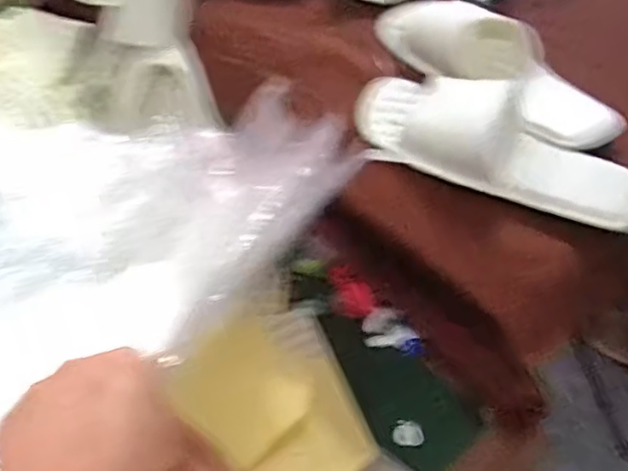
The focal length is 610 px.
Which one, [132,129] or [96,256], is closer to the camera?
[96,256]

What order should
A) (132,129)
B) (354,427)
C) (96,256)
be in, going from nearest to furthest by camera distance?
(354,427), (96,256), (132,129)

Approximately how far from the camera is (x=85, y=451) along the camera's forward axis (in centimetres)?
27.5

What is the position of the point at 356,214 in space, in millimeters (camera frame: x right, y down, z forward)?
(38, -18, 522)

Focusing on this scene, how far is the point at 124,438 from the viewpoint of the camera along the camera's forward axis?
291mm

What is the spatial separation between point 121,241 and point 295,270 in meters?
0.155

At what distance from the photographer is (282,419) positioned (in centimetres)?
47.5

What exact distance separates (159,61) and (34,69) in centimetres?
23.7

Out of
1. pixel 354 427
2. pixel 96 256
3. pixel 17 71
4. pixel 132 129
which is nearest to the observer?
pixel 354 427

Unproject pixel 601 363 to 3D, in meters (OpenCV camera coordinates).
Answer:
(0.607, 0.269, 1.200)

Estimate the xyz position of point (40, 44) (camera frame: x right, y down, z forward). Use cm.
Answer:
(-32.0, -22.7, 78.6)

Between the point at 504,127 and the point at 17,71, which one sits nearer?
the point at 504,127

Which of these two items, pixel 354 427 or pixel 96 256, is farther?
pixel 96 256

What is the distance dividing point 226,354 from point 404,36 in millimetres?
370

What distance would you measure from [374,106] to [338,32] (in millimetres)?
126

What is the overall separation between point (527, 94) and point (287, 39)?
25.0 cm

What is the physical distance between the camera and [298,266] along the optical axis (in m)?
0.591

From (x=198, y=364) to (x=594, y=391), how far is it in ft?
3.302

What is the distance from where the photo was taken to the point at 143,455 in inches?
11.71

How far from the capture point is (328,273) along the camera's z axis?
58.2cm

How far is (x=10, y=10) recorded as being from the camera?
2.820ft

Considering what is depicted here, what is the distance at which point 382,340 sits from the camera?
533 mm

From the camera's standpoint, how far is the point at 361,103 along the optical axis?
56.7 centimetres
